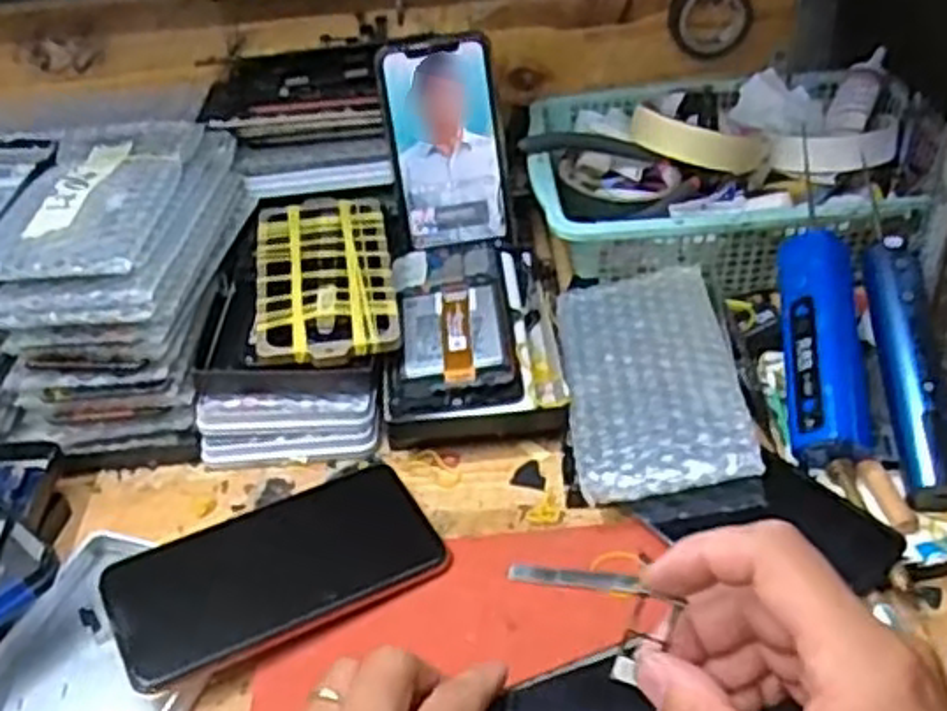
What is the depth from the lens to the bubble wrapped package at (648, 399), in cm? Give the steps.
Edges: (634, 276), (676, 493)
Real size across the line of sight ≈ 12.2 cm
Size in pixels = sqrt((676 - 634)^2 + (493 - 276)^2) = 221 px
Focal length ≈ 1000 px
Depth = focal length * real size / size in pixels = 1000 * 12.2 / 221 = 55.2 cm
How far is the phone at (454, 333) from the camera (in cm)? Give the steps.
Edges: (454, 247), (454, 416)
Real size across the line of sight ≈ 10.2 cm
Size in pixels = 416 - 247 = 169 px
Depth = focal length * real size / size in pixels = 1000 * 10.2 / 169 = 60.4 cm
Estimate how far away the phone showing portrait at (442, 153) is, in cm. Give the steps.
Edges: (429, 40), (458, 245)
Real size across the line of sight ≈ 13.5 cm
Size in pixels = sqrt((458 - 429)^2 + (245 - 40)^2) = 207 px
Depth = focal length * real size / size in pixels = 1000 * 13.5 / 207 = 65.2 cm
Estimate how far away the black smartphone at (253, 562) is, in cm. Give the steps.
Edges: (114, 637), (428, 519)
Real size across the line of sight ≈ 16.4 cm
Size in pixels = sqrt((428 - 114)^2 + (637 - 519)^2) = 335 px
Depth = focal length * real size / size in pixels = 1000 * 16.4 / 335 = 49.0 cm
